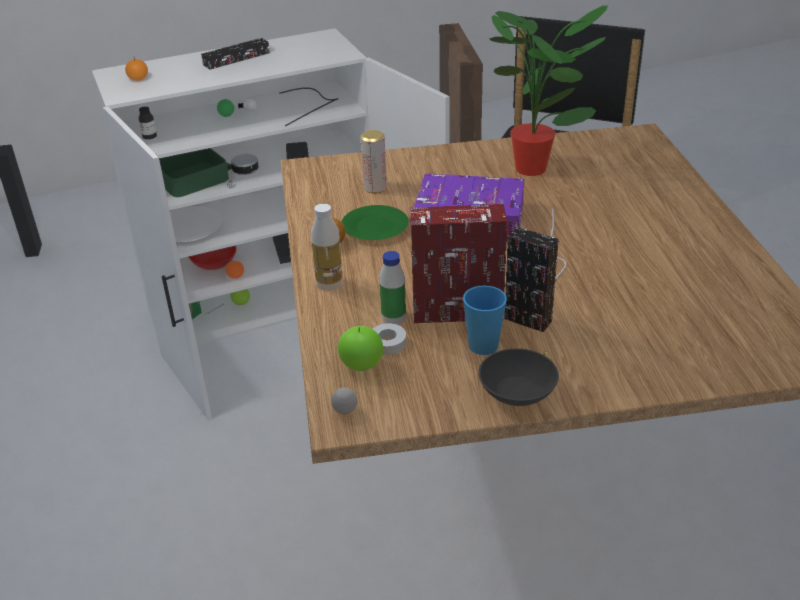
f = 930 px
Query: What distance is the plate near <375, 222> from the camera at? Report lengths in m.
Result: In this image, the depth of the plate near <375, 222> is roughly 2.0 metres.
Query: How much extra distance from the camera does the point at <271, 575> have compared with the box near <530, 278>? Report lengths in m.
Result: Depth-wise, the point at <271, 575> exceeds the box near <530, 278> by 0.7 metres.
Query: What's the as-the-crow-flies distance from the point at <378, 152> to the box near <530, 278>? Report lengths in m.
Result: The distance of the point at <378, 152> from the box near <530, 278> is about 0.6 metres.
